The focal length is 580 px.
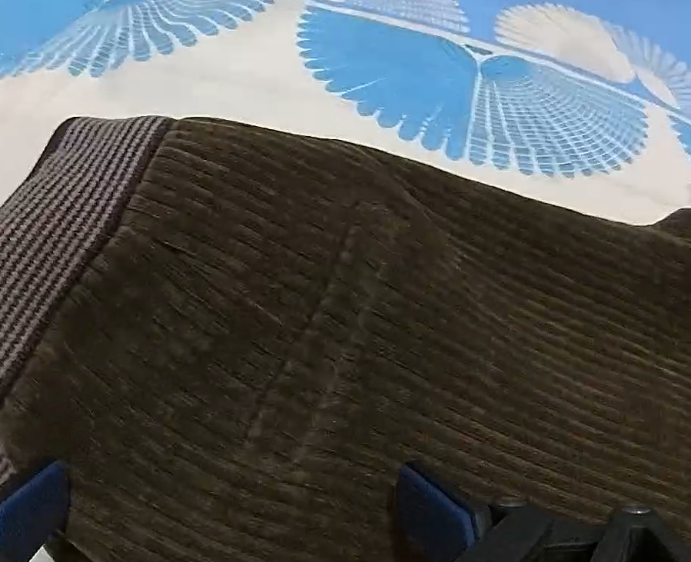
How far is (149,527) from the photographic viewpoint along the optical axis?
140 millimetres

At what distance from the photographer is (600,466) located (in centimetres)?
19.9

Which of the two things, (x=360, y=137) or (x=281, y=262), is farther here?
(x=360, y=137)

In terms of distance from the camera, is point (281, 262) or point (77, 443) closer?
point (77, 443)

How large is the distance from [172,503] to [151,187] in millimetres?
99

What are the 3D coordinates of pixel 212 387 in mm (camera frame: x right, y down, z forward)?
(-39, 32, 164)

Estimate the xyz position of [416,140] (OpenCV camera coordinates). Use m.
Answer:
(0.042, -0.078, 0.314)

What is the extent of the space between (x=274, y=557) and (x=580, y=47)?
46.8 centimetres

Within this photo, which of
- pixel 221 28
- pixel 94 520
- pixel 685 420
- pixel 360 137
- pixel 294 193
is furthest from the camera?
pixel 221 28

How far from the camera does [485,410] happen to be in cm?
19.6

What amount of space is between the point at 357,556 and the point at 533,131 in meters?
0.281

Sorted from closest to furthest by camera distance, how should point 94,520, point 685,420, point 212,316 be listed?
point 94,520 → point 212,316 → point 685,420

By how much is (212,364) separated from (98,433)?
4.0 cm

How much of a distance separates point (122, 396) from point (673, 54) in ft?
1.960

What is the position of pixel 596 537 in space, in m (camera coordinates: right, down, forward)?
(0.049, 0.045, 0.091)

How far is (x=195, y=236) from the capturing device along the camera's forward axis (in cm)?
17.6

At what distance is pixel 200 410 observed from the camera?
16.0cm

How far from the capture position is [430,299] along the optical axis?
205mm

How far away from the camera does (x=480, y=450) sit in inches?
7.33

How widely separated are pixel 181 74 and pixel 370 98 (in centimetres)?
11.5

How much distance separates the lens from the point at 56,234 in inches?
6.18

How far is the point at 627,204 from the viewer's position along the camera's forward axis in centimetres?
31.3
